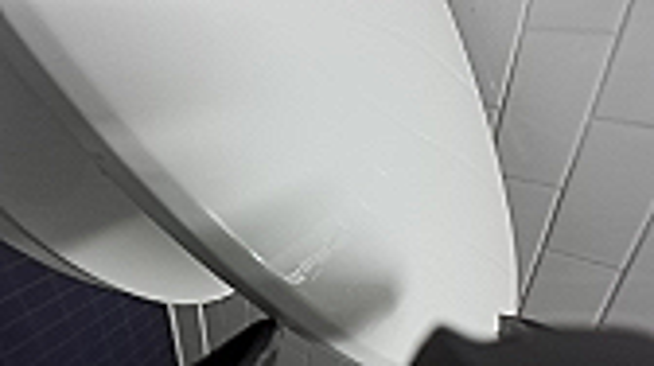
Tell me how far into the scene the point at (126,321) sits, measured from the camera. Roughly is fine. ~800 mm
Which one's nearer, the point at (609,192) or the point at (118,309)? the point at (609,192)
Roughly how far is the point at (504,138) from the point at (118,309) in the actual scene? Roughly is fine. ~829 mm
